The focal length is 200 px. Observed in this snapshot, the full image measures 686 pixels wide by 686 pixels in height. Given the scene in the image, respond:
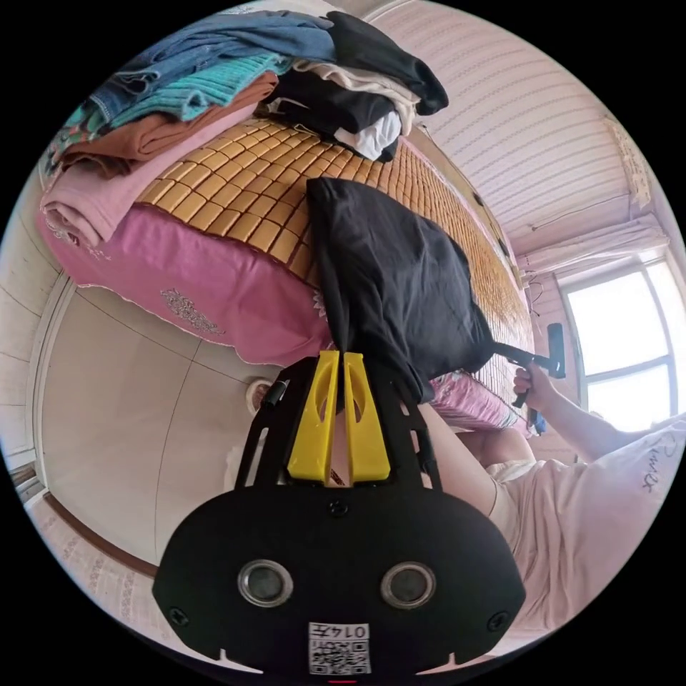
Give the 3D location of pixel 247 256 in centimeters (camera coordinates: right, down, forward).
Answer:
(-10.0, -9.0, 17.4)

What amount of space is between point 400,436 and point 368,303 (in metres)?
0.133

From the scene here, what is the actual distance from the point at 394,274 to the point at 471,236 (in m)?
0.697

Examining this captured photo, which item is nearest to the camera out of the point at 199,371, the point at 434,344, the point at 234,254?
the point at 234,254

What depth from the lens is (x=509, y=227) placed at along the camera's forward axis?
1566 mm

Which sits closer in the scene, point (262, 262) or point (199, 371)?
point (262, 262)

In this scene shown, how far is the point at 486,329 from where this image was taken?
37.8cm

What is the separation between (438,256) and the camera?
0.319 meters

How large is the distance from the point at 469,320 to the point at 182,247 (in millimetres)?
465

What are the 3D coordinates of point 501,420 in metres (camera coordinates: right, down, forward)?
(0.508, 0.239, 0.523)

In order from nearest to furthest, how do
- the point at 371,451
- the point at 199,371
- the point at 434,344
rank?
1. the point at 371,451
2. the point at 434,344
3. the point at 199,371

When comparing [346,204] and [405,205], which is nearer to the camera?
[346,204]

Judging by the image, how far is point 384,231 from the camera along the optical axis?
0.797 ft

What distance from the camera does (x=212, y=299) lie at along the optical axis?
0.658ft

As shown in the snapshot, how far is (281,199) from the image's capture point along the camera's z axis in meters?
0.197

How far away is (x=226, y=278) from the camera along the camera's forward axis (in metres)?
0.178

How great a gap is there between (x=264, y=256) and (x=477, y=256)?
0.759m

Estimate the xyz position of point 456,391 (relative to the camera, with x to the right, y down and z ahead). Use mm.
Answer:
(215, 86, 362)

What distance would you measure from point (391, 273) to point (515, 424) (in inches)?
32.82

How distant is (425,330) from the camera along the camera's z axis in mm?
281

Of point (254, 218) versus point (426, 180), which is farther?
point (426, 180)

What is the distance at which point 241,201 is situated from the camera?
0.567ft

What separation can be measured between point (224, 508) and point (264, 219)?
0.781ft
